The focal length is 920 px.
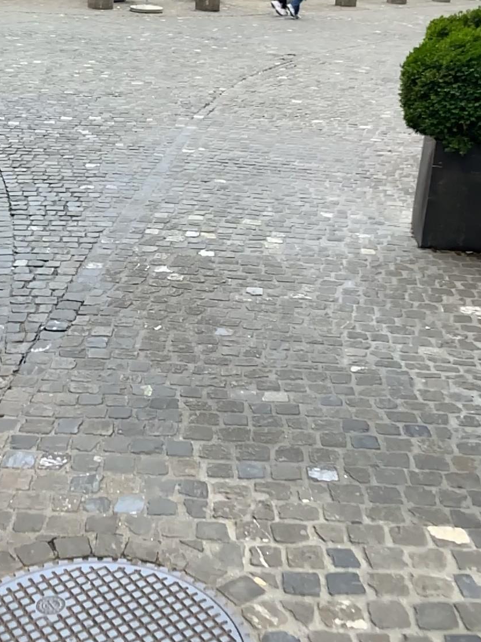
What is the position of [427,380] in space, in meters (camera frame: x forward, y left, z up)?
(3.48, -0.70, -0.22)

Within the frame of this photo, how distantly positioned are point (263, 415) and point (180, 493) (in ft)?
1.84

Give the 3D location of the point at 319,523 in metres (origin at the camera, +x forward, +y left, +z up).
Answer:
(2.58, -0.22, -0.56)

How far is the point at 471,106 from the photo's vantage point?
4.71 metres

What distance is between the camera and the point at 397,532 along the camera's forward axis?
8.36ft

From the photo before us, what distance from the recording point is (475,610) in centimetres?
225

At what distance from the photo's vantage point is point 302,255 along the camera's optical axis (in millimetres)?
4792

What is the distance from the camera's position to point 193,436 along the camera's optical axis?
3.00 m

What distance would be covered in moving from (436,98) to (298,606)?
326 centimetres

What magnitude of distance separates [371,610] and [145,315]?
6.43 ft

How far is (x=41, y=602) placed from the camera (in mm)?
2193

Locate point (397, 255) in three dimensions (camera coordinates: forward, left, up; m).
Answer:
(4.87, -0.82, 0.35)

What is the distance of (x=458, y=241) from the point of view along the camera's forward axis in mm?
4920

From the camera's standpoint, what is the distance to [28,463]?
2776 mm

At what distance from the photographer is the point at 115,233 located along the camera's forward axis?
195 inches
